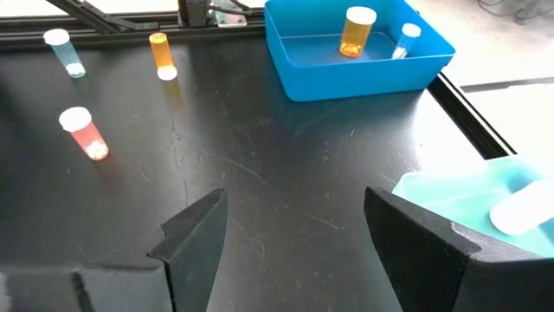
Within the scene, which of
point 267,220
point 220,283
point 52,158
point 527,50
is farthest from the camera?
point 527,50

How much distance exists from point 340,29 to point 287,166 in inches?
12.91

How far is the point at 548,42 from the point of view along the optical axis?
2276 millimetres

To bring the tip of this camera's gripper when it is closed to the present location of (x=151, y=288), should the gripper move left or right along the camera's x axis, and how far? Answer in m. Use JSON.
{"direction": "left", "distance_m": 0.033}

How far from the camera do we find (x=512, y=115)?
1.700m

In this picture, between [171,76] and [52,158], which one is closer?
[52,158]

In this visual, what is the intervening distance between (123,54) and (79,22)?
3.71 inches

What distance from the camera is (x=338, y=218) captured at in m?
0.302

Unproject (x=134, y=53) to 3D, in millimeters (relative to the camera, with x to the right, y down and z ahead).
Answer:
(-228, -165, 454)

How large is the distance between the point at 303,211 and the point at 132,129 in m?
0.238

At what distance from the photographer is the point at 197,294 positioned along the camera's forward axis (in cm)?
7.5

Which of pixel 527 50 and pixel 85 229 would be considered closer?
pixel 85 229

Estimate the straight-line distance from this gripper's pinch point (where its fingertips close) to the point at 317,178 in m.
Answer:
0.226

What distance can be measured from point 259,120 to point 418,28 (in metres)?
0.300

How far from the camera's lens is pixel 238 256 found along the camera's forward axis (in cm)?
27.0

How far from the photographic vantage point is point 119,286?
43mm

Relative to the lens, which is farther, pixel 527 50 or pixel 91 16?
pixel 527 50

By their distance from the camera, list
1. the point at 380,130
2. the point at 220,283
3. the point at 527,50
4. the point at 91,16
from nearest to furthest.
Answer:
1. the point at 220,283
2. the point at 380,130
3. the point at 91,16
4. the point at 527,50

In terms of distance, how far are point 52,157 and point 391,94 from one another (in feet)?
1.527

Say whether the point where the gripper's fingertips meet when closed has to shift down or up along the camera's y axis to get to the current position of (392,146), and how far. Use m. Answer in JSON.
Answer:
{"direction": "up", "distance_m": 0.029}

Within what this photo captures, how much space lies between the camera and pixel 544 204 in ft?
0.859

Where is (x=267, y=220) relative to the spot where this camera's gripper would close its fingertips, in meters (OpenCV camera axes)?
(-0.018, 0.050, 0.186)

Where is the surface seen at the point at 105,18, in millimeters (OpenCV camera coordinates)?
(-264, -212, 434)

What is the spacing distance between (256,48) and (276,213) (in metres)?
0.312

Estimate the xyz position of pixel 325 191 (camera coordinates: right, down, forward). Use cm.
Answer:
(5.7, 4.2, 32.1)

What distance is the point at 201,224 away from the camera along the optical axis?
0.076m

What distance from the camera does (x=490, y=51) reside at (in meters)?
2.146
